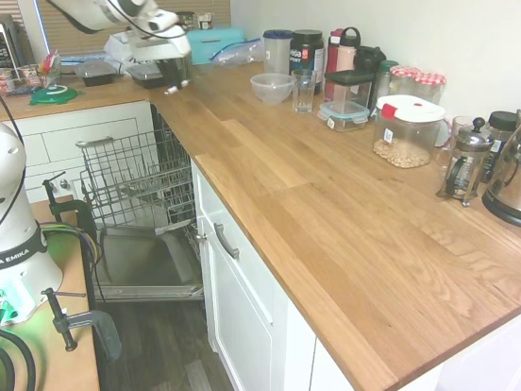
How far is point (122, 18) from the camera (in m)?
0.85
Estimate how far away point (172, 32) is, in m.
0.94
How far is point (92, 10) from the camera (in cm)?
84.2
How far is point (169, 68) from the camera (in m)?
1.04
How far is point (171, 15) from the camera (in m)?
0.94
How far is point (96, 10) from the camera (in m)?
0.84
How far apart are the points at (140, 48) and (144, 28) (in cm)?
10.3
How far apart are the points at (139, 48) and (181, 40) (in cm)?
15.9
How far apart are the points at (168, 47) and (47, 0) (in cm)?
28.5
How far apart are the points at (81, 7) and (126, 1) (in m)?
0.11
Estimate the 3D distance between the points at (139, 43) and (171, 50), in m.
0.12
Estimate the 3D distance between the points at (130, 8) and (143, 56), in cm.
21.2
